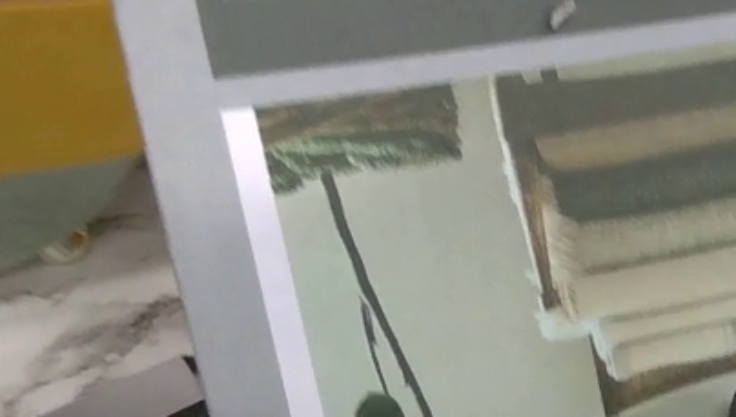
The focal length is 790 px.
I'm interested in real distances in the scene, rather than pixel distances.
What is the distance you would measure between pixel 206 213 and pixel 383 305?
3.1 centimetres

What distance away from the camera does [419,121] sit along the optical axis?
0.14m

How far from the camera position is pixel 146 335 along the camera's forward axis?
0.40m

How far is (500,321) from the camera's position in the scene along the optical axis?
135 mm

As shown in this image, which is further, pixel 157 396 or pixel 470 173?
pixel 157 396

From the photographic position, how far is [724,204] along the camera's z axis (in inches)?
5.58

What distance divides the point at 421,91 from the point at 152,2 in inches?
1.69

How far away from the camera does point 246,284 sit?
0.13 metres

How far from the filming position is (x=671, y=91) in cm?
14.1

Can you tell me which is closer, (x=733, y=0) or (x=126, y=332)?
(x=733, y=0)

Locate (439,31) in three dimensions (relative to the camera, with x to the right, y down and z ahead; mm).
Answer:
(13, -29, 137)

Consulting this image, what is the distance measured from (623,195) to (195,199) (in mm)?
73

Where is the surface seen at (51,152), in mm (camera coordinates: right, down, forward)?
(-113, -19, 322)

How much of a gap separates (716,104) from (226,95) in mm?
86

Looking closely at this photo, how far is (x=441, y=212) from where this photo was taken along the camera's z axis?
0.14 meters

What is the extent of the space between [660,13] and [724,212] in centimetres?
3.8

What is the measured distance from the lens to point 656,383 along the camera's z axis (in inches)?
5.38

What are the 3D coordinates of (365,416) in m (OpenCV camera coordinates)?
(0.000, 0.034, 0.129)

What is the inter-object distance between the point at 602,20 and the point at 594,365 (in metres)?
0.06

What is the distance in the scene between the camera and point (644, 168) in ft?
0.46
